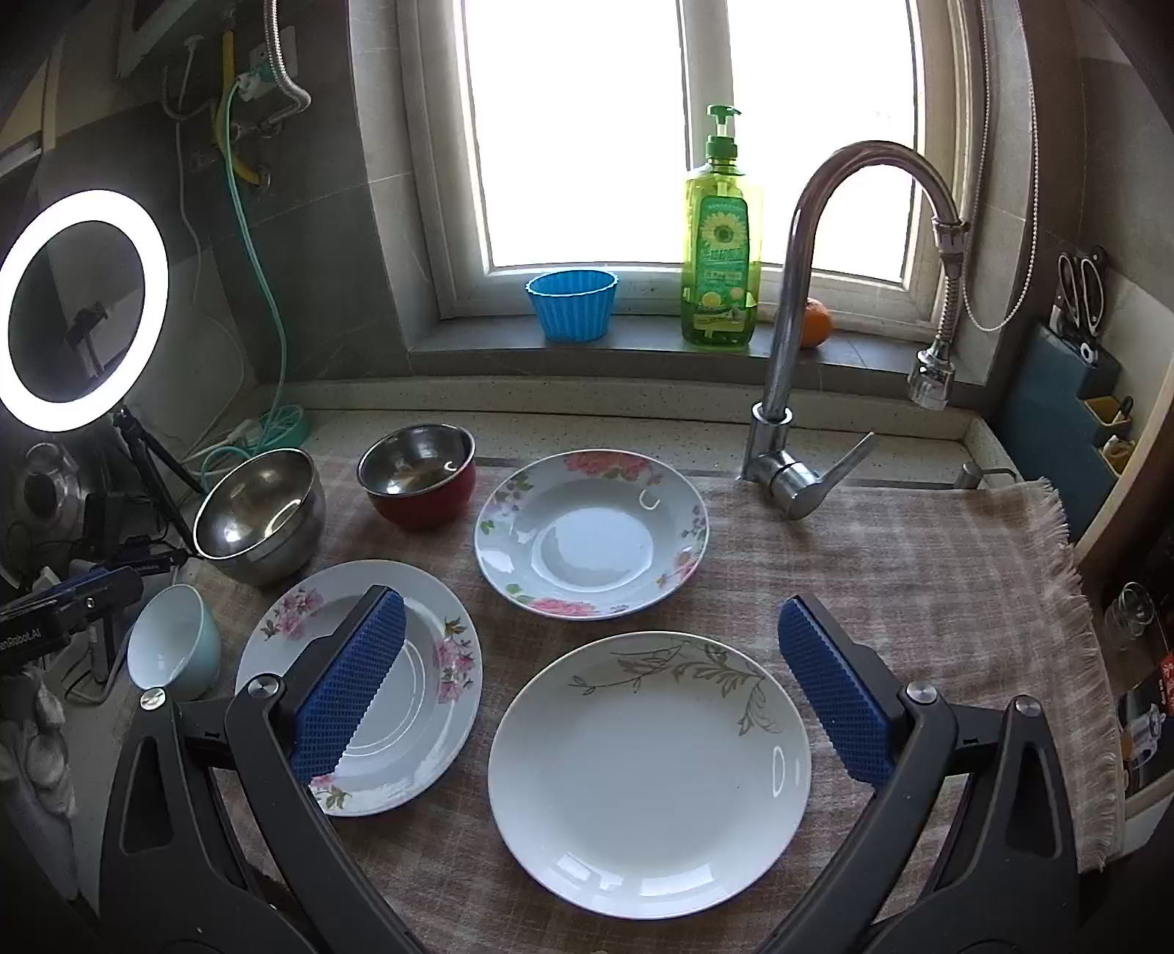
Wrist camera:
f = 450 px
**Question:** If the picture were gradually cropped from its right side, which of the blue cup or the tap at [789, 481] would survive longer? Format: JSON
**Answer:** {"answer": "the blue cup"}

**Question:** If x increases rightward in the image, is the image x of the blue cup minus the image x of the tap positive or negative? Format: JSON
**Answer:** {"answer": "negative"}

